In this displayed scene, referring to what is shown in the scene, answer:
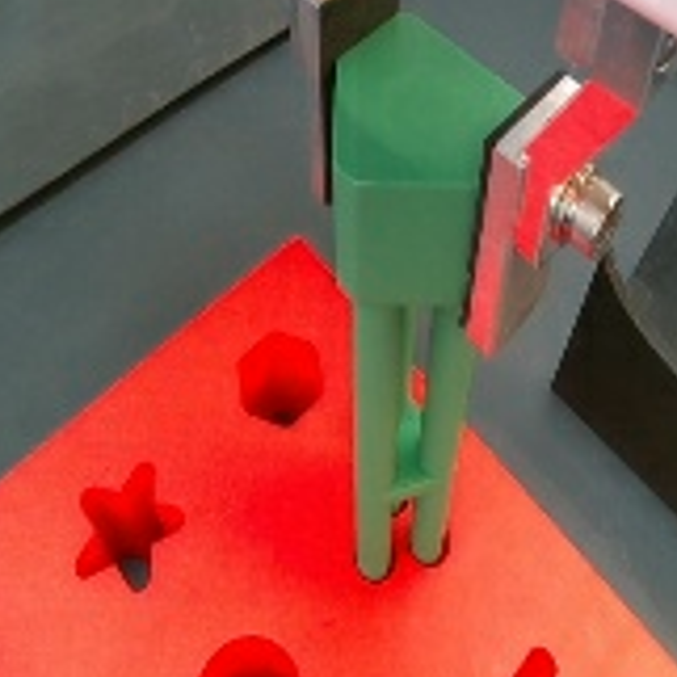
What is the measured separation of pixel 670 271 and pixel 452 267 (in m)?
0.26

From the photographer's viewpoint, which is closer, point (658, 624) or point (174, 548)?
point (174, 548)

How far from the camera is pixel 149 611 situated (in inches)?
8.66

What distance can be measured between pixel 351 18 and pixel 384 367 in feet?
0.20

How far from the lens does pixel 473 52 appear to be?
0.44m

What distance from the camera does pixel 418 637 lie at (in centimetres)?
21.7

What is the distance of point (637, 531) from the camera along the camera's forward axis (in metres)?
0.29

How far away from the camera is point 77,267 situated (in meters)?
0.35

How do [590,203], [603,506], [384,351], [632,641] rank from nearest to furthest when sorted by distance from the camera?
[590,203]
[384,351]
[632,641]
[603,506]

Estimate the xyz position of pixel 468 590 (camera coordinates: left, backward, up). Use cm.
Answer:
(-4.5, -22.4, -6.6)

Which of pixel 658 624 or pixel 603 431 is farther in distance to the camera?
pixel 603 431

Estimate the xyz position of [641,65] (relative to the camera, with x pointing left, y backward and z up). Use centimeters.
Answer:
(-4.3, -9.1, 2.9)

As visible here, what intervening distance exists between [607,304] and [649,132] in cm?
18.8

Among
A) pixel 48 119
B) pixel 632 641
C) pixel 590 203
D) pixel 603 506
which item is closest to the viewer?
pixel 590 203

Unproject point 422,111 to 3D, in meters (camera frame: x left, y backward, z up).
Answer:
(-0.017, -0.131, 0.034)

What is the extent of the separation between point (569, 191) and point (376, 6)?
56 millimetres

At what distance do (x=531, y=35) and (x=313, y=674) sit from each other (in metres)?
0.37

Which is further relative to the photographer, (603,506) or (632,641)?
(603,506)

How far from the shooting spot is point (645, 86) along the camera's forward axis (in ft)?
0.30

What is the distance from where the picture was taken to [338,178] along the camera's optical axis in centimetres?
13.1

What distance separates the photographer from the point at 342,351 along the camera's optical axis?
0.27 meters

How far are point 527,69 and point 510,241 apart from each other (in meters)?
0.35

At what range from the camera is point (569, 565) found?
0.750 ft
